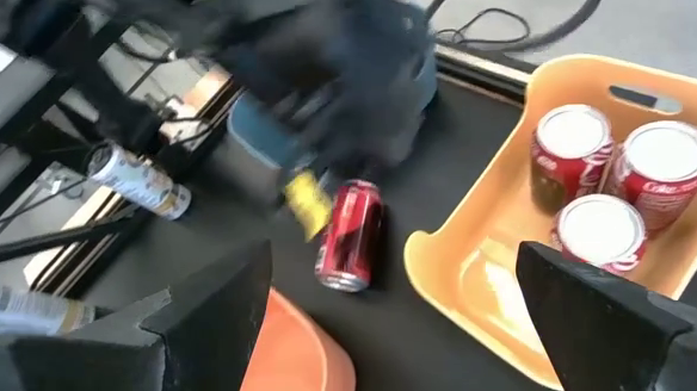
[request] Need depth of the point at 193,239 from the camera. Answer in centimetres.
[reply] Around 62.5 centimeters.
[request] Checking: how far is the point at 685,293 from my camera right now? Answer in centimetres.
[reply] Around 34.6 centimeters.
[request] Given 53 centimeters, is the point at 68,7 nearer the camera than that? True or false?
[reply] True.
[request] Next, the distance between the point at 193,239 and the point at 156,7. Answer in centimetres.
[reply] Around 48.7 centimeters.
